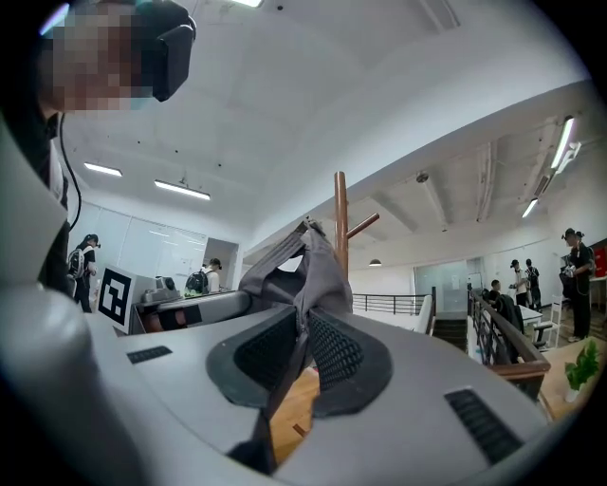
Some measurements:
the wooden coat stand at (340, 214) ↔ the surface at (178, 258) distance: 4.06 m
the surface at (311, 284) / the surface at (380, 180) distance: 1.08 m
range to the wooden coat stand at (340, 214): 0.34 m
nearer the camera, the surface at (411, 223) or the surface at (318, 178): the surface at (318, 178)
camera-nearest of the surface at (308, 109) and the surface at (311, 284): the surface at (311, 284)
nearest pick (the surface at (380, 180), the surface at (236, 277)): the surface at (380, 180)
